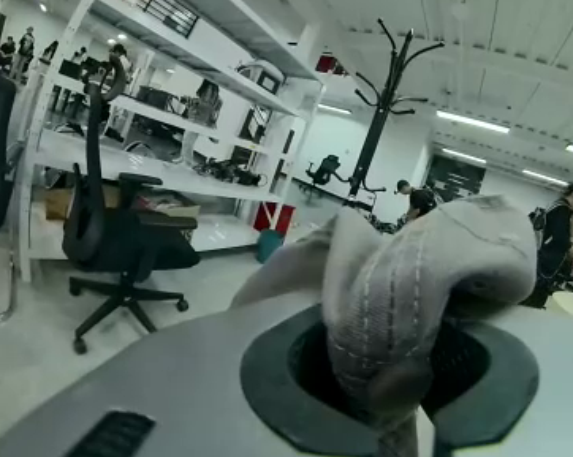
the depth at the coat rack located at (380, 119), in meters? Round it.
approximately 0.8 metres
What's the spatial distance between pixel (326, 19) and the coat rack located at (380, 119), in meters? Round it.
approximately 2.4 metres
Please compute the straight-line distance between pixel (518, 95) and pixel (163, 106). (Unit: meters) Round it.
approximately 6.8 metres
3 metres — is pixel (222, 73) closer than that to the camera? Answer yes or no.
yes
